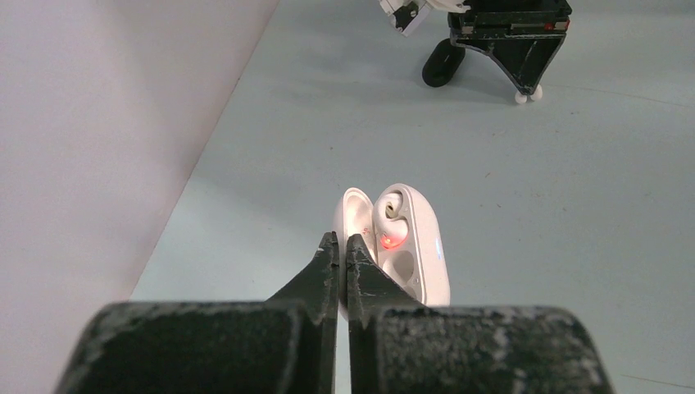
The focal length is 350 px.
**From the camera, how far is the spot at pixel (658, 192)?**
Approximately 326 mm.

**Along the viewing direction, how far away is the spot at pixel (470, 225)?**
Approximately 390 mm.

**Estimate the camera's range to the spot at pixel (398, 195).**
Approximately 162 mm.

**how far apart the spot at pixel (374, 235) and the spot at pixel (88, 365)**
Approximately 132 mm.

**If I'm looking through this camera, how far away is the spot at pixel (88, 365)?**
Approximately 31 mm.

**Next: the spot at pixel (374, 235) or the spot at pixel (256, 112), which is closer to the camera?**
The spot at pixel (374, 235).

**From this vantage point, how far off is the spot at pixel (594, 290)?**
Approximately 326 mm.

